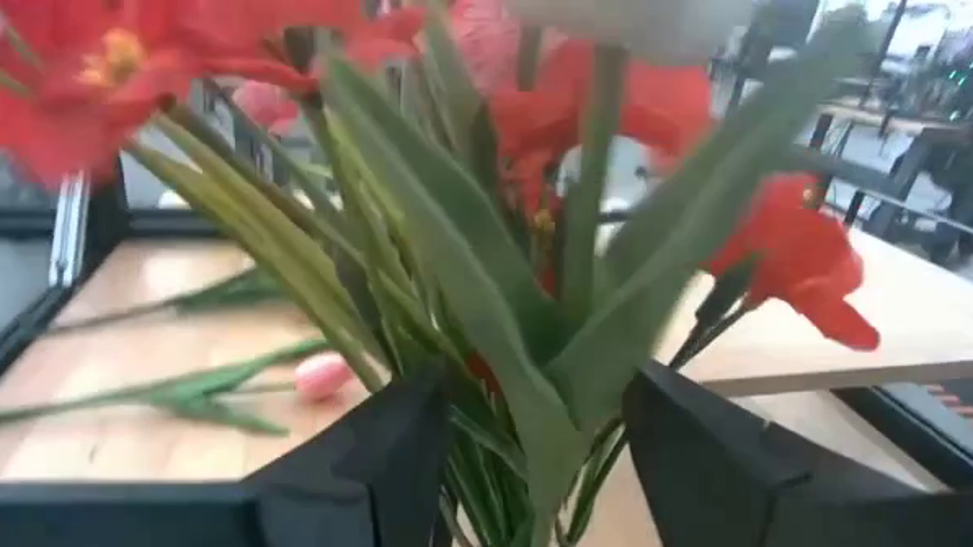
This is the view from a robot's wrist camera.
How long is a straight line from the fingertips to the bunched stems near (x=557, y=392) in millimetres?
About 11 millimeters.
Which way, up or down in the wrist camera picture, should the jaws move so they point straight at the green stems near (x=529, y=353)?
Up.
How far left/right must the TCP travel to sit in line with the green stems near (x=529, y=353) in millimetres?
3 millimeters left.
